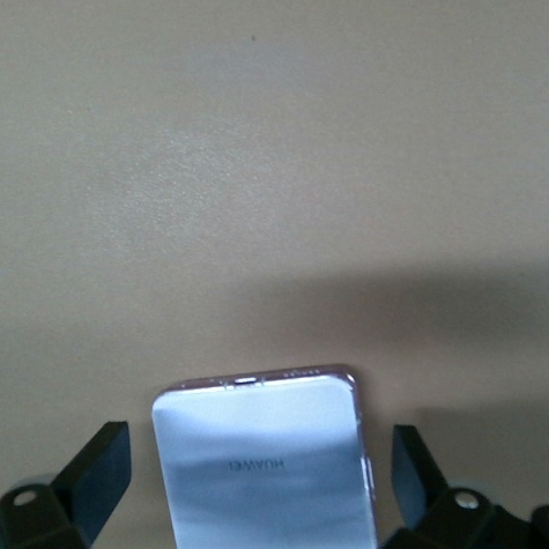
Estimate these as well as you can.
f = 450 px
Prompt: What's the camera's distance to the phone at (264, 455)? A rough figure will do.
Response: 16 centimetres

